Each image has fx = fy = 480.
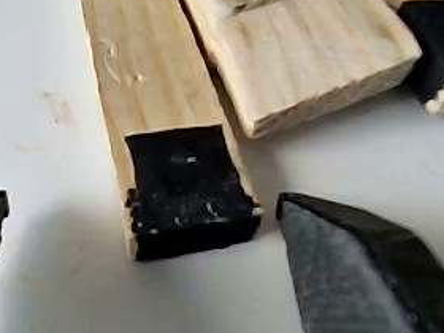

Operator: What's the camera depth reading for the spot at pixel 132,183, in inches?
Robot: approx. 3.9 inches
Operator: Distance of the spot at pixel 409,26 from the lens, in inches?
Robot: approx. 4.6 inches
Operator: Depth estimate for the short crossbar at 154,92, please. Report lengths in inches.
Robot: approx. 4.4 inches
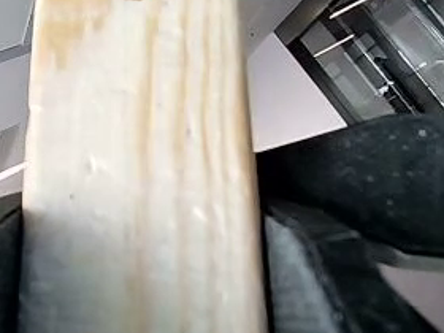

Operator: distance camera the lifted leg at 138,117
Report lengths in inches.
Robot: approx. 3.3 inches
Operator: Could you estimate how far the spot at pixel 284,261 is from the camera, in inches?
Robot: approx. 3.0 inches
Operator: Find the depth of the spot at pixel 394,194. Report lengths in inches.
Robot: approx. 4.0 inches
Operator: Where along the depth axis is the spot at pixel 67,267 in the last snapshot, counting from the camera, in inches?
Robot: approx. 2.9 inches
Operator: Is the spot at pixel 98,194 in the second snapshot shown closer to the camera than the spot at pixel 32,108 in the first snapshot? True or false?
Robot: true
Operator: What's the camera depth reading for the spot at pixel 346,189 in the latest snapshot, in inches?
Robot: approx. 4.1 inches
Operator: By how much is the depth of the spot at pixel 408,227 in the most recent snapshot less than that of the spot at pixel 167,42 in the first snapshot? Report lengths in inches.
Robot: 0.8 inches
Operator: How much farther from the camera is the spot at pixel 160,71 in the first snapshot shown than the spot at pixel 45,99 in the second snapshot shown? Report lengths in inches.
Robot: 1.1 inches
